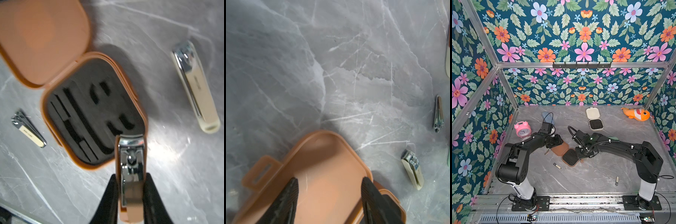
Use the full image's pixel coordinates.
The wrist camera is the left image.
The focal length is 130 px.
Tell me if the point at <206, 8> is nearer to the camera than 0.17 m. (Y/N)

Y

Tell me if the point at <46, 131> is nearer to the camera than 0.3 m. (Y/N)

Y

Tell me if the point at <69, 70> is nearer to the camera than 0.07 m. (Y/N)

N

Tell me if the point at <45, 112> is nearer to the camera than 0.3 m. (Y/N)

Y

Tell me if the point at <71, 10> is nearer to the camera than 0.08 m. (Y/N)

N

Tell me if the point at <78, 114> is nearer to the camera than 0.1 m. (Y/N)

N

